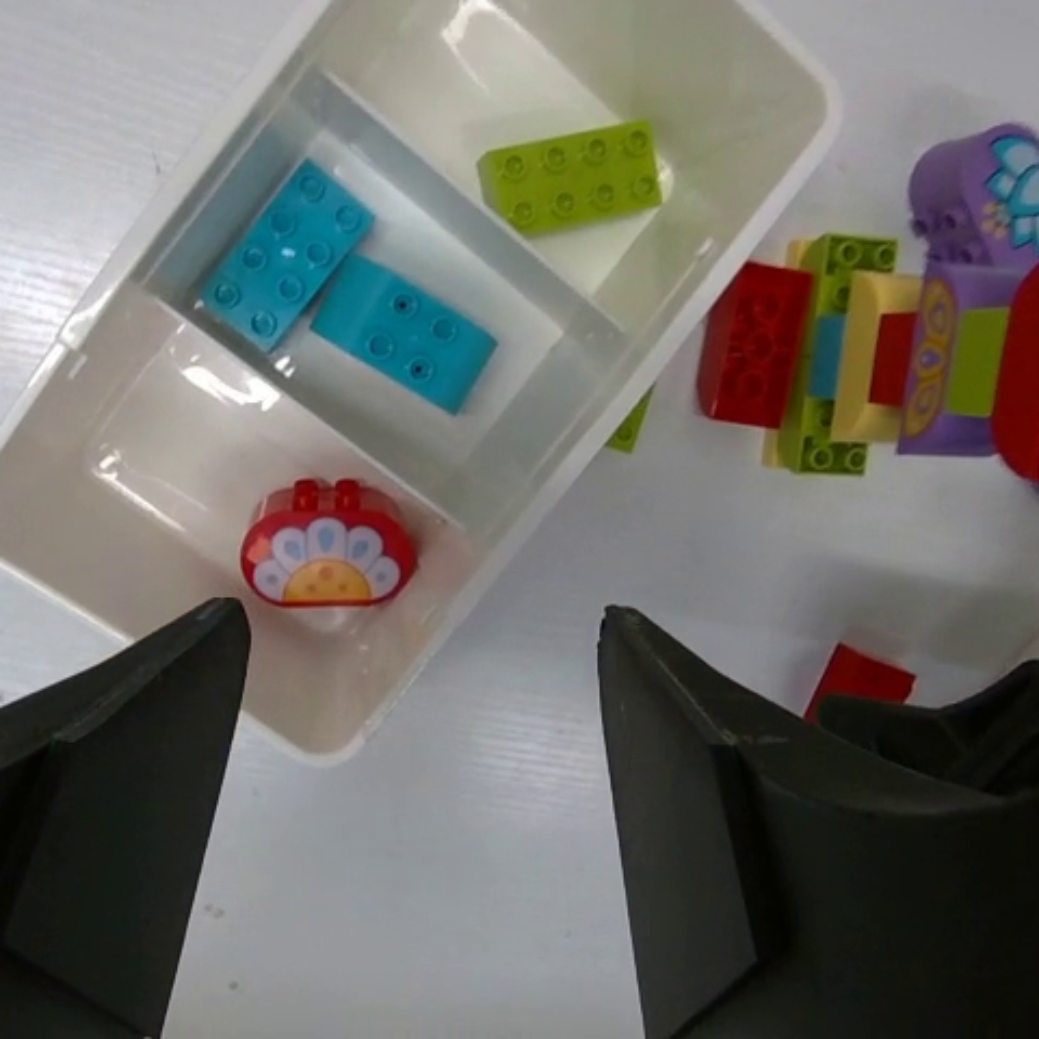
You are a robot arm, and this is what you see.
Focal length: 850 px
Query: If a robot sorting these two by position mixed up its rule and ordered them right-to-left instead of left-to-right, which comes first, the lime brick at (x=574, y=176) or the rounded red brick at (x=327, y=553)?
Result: The lime brick.
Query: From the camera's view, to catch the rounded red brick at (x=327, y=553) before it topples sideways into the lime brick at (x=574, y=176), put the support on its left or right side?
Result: Right.
